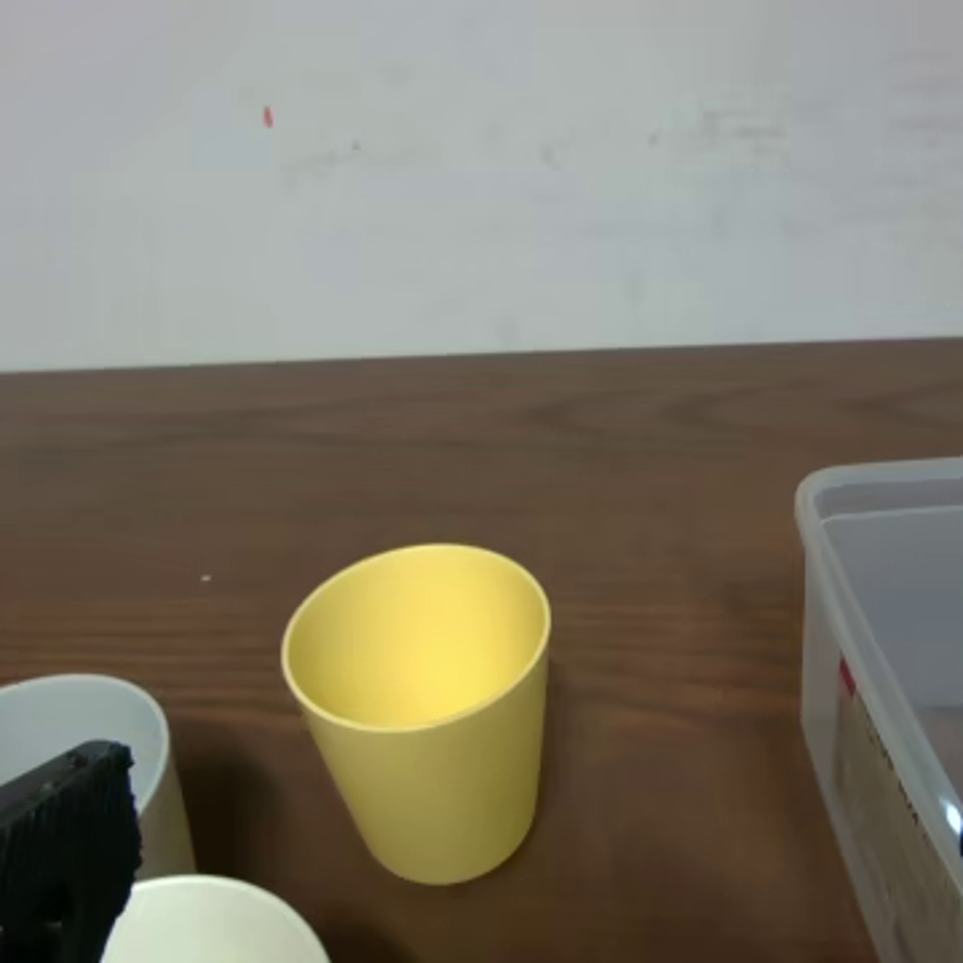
Compared with the left side of the image, does the right side show more or less of the white cup at (36, 718)?
A. less
B. more

A

To approach the white cup at (36, 718) from its side facing toward the gripper, should you come in from the left or right, in the camera's view?
A. right
B. left

A

